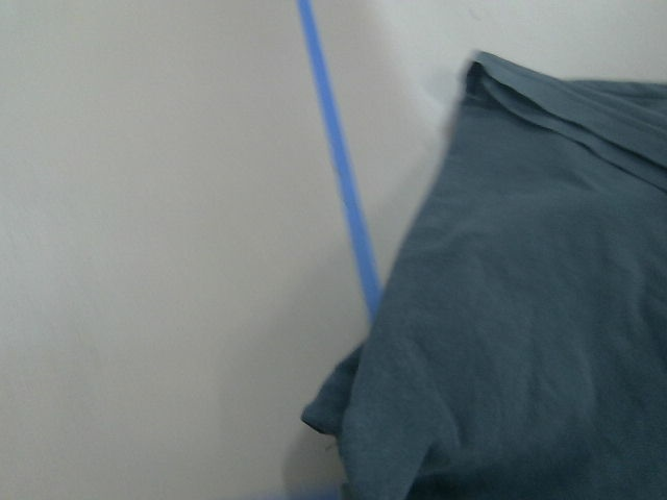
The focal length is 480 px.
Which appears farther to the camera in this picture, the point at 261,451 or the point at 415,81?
the point at 415,81

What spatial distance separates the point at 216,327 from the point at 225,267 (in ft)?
0.108

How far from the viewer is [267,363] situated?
0.745 feet

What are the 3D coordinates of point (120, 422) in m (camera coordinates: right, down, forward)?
(-0.095, 0.075, 0.214)

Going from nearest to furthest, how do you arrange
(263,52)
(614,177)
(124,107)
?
(614,177), (124,107), (263,52)

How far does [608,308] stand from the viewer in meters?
0.232

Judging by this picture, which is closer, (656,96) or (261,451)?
(261,451)

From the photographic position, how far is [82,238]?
258mm

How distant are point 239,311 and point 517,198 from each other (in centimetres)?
16.1

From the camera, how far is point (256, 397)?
8.66 inches

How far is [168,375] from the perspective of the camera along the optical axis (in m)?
0.224

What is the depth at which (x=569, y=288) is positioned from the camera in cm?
23.7

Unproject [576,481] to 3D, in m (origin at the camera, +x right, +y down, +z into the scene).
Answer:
(0.099, 0.094, 0.198)

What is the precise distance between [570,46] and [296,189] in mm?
222

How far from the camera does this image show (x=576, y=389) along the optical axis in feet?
0.695

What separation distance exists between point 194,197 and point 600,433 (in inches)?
9.04

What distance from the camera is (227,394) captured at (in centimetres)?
22.0

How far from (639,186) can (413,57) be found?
16.2 cm

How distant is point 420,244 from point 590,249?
0.284 ft

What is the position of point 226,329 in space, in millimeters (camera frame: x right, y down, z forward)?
(-52, 37, 234)

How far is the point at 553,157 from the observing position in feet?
0.934

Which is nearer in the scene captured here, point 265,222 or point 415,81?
point 265,222

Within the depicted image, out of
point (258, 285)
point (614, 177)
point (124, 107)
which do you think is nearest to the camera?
point (258, 285)
